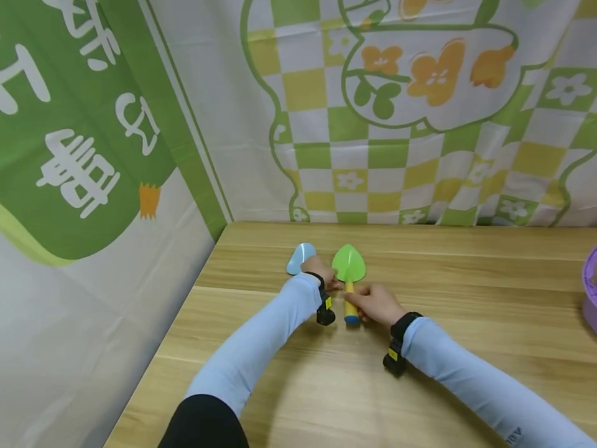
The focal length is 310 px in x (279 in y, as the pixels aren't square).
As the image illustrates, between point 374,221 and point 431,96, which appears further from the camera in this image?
point 374,221

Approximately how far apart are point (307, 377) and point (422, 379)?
0.584ft

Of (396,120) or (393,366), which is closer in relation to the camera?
(393,366)

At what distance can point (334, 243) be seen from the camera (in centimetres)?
73.4

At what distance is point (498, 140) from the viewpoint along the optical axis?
55.6cm

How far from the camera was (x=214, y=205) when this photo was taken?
0.775 meters

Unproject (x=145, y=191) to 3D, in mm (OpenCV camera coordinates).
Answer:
(-288, -68, 566)

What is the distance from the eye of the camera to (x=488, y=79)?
0.509 metres

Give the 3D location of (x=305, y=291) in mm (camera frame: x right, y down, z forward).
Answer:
(10, 119, 489)

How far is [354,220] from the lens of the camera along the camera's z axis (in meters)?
0.767

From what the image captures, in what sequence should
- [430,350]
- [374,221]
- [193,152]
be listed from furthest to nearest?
[374,221], [193,152], [430,350]

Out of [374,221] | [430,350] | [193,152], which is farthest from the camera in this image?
[374,221]

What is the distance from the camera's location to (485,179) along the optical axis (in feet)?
2.054

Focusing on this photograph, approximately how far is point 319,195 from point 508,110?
15.11 inches

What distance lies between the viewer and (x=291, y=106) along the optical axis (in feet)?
1.956

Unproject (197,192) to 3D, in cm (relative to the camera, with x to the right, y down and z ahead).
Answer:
(-24.1, -8.3, 71.9)

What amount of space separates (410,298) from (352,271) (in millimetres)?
125

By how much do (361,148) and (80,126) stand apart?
0.466 metres

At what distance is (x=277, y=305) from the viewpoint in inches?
18.11

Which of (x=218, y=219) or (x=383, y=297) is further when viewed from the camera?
(x=218, y=219)

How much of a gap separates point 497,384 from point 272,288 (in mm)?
408

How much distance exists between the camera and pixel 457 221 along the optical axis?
71.6 centimetres

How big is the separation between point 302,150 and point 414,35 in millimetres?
274
